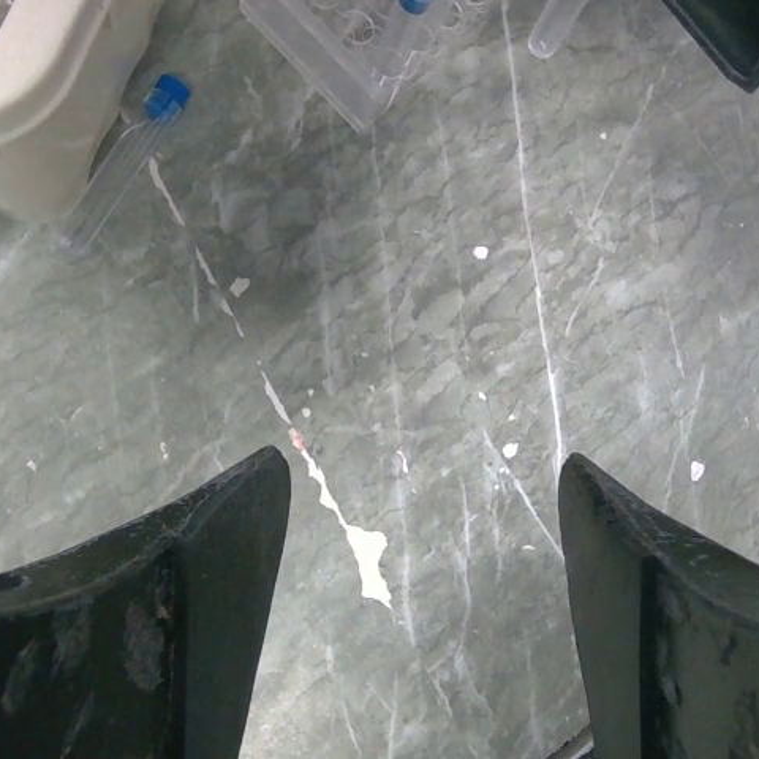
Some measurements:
**Question:** If the goal is to get the blue cap at x=165, y=101 nearer the photo's vertical midline, should I tap its left or right side?
[A] right
[B] left
**Answer:** B

**Question:** To tap the test tube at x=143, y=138 on the edge nearest to the gripper, which edge should the gripper aim for, left or right as seen by the camera?
[A] right
[B] left
**Answer:** A

**Question:** If you read the photo like a line of Hebrew text, does the test tube come before or after the middle?
[A] before
[B] after
**Answer:** B

**Question:** Would the blue cap at x=165, y=101 be cut away before the middle if you cropped the photo bit by bit from its left side?
[A] yes
[B] no
**Answer:** A

